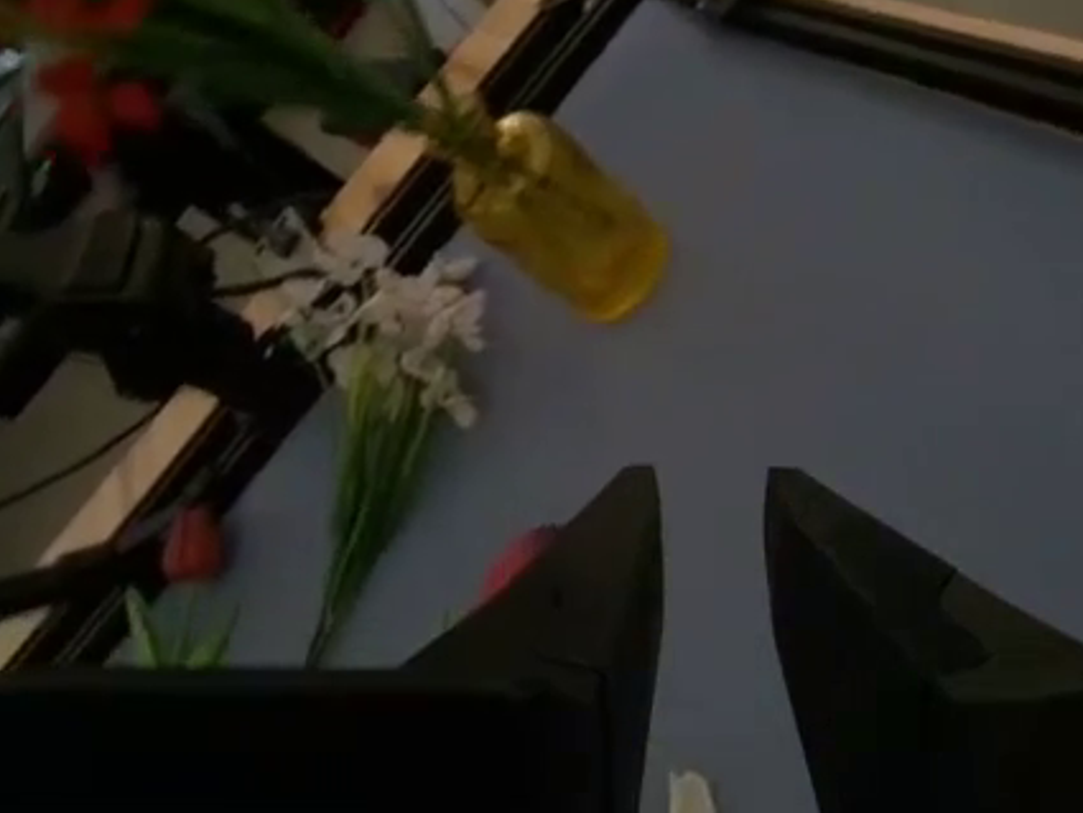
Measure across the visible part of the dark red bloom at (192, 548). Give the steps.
True size ≈ 4.3 cm
Edge pixels: (192, 508), (192, 579)
Apparent size = 579 - 508 = 71 px
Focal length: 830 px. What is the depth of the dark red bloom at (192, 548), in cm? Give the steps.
Depth = focal length * true size / apparent size = 830 * 4.3 / 71 = 50.3 cm
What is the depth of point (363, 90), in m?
0.30
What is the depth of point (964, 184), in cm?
34.7
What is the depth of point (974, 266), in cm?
32.7
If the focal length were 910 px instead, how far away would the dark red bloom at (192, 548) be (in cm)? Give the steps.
Depth = focal length * true size / apparent size = 910 * 4.3 / 71 = 55.1 cm
